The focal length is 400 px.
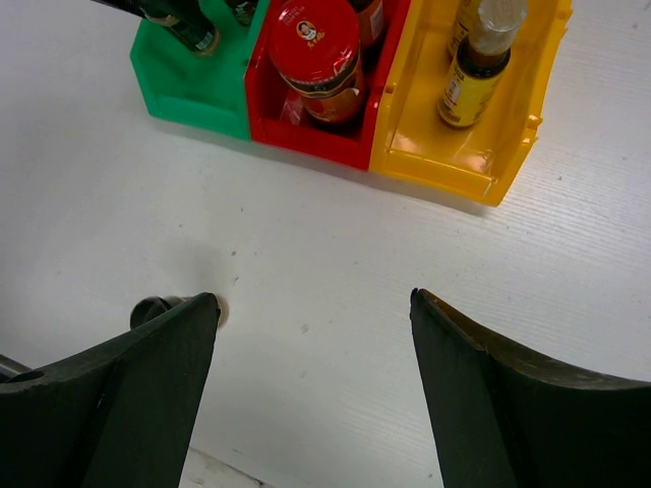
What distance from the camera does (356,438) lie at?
1.255 feet

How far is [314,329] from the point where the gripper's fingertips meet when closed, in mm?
257

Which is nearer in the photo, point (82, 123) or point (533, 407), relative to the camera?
point (533, 407)

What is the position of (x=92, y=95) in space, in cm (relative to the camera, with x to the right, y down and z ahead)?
(-27.9, -18.0, 47.2)

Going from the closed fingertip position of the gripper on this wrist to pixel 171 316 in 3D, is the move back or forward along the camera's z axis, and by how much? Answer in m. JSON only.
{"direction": "back", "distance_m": 0.035}

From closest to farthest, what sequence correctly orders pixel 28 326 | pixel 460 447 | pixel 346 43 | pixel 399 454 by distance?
pixel 460 447, pixel 346 43, pixel 399 454, pixel 28 326

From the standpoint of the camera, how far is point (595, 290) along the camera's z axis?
0.351m

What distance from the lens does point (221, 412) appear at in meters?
0.411

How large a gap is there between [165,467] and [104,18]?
548 millimetres

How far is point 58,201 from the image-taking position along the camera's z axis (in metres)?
0.470

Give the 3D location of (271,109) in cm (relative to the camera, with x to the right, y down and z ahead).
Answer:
(-5.5, -13.4, 39.0)

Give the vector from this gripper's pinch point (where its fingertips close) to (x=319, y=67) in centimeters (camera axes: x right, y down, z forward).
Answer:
(0.0, -14.1, 12.3)

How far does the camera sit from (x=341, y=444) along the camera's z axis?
0.385 meters

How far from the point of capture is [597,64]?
1.196ft

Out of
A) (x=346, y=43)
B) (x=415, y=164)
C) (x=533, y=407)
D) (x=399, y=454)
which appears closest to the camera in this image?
(x=533, y=407)

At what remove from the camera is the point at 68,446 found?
0.064 metres

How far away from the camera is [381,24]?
0.351m

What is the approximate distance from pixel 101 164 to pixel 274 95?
23.0cm

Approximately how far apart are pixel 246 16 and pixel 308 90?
0.174 m

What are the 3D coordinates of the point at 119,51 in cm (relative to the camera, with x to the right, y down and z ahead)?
(-24.5, -23.1, 46.9)

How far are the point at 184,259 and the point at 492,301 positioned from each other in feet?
1.032

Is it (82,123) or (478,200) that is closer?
(478,200)

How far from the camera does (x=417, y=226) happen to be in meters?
0.386

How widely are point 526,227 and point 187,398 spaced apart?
1.119 feet

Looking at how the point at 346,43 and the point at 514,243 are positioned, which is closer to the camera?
the point at 346,43

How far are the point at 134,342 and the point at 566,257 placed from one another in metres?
0.370

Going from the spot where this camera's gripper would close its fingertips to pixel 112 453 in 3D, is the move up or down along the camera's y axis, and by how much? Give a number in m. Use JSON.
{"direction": "down", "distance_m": 0.021}
